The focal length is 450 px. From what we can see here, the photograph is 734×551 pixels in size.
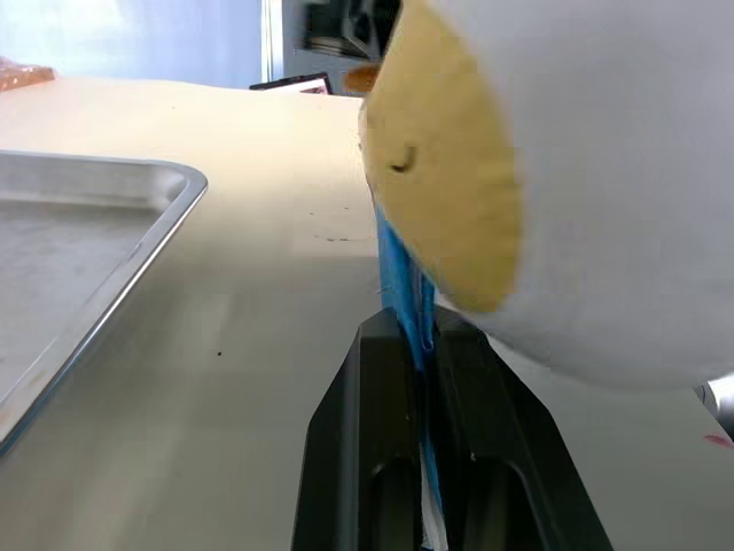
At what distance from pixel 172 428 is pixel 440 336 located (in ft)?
0.377

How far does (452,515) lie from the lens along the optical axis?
0.066 meters

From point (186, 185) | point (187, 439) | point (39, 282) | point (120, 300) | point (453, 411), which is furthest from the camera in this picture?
point (186, 185)

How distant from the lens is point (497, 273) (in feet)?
0.215

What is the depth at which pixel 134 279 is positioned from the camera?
0.189 m

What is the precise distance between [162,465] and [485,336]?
116mm

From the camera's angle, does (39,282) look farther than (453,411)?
Yes

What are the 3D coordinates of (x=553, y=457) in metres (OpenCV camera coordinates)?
(0.025, 0.025, 0.060)

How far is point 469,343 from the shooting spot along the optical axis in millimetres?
75

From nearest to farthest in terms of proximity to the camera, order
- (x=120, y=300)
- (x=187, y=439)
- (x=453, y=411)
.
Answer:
(x=453, y=411), (x=187, y=439), (x=120, y=300)

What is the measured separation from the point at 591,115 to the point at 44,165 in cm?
35.1

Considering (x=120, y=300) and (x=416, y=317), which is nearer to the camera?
(x=416, y=317)

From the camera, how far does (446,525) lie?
6.9 centimetres

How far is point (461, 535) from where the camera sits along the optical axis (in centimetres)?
6.5

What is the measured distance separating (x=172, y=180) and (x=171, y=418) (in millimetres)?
185

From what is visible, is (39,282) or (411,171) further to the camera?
(39,282)

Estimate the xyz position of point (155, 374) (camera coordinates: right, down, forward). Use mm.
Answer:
(-82, 38, 170)

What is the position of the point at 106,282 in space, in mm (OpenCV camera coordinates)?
(-109, 3, 183)

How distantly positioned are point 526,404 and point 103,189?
32.1 cm

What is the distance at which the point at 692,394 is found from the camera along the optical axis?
0.590 feet

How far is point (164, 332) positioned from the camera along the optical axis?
0.192 meters

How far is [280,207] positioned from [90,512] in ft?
0.690

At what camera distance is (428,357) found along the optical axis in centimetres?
7.8
